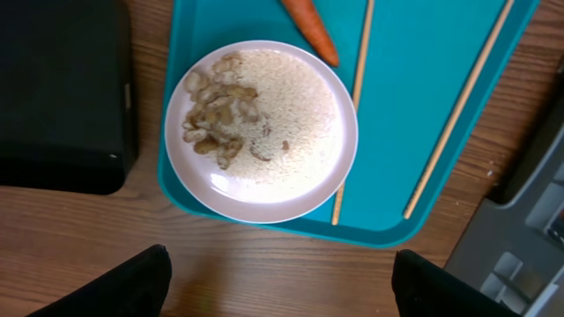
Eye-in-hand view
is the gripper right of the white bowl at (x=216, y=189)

Yep

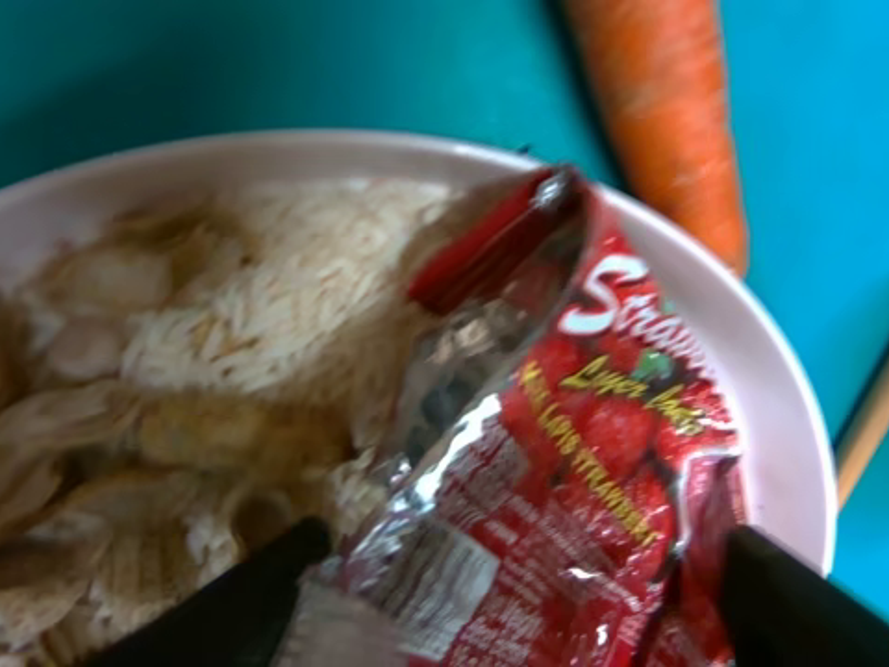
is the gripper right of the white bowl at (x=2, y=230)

Yep

